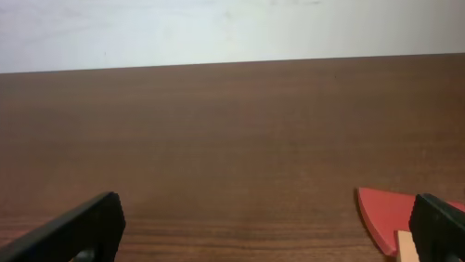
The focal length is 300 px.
Give the two-axis move, ignoring depth, that centers the gripper on the wooden handle @ <406, 251>.
4.5 inches right and 5.6 inches down
how much further forward from fingertips to the wooden handle @ <406, 251>
about 3.8 inches
